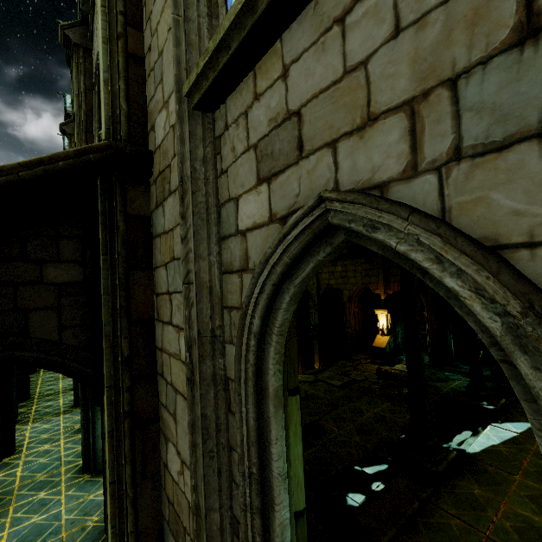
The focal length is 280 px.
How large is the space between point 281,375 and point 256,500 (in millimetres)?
1092

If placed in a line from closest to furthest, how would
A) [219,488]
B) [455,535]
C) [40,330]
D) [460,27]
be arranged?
[460,27]
[219,488]
[40,330]
[455,535]

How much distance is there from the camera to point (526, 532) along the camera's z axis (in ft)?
16.3

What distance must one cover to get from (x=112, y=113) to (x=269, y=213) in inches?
116

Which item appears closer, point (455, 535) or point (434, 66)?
point (434, 66)

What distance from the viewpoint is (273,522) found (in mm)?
2456

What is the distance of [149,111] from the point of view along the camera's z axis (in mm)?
3692

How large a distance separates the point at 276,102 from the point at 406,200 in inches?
53.5

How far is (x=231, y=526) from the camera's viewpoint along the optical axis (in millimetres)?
2731

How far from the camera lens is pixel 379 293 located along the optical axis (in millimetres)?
18570

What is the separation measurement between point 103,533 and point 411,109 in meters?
9.08

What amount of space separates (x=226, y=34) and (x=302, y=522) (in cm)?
539

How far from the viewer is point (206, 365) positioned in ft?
9.24

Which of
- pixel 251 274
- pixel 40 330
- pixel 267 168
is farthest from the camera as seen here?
pixel 40 330

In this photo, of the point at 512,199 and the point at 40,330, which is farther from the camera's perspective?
the point at 40,330

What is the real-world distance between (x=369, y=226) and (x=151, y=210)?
3.11 m

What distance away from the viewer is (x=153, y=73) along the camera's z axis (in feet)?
11.7

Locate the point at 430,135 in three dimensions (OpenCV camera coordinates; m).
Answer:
(0.71, -0.60, 1.23)

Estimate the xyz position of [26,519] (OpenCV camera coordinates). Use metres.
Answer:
(-5.76, 5.85, 6.50)

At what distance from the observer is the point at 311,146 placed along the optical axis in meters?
1.82

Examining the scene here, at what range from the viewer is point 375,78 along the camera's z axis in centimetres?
145

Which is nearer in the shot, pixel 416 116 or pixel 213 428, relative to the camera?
pixel 416 116

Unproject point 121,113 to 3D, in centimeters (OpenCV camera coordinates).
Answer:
(-192, -202, 357)
